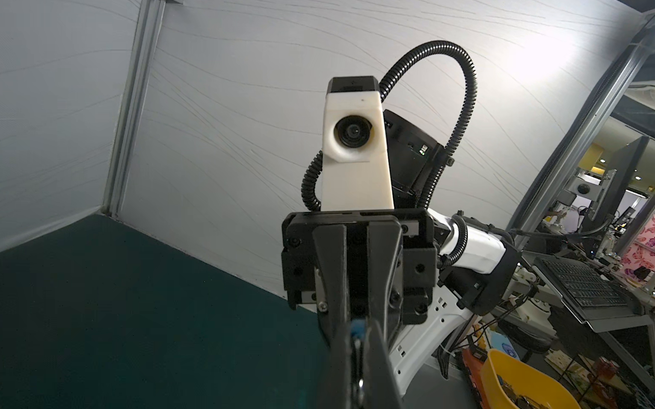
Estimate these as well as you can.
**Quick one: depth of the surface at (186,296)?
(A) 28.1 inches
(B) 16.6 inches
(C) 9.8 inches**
A

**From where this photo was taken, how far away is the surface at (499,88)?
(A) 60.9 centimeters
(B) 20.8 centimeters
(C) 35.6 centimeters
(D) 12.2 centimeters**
A

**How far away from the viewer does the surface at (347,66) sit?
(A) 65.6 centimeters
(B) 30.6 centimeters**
A

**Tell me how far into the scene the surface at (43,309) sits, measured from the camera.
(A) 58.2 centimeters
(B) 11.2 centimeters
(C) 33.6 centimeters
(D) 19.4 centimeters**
A

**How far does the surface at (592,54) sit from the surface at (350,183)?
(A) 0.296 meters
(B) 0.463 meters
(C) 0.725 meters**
C

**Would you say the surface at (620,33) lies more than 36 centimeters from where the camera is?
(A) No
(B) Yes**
B

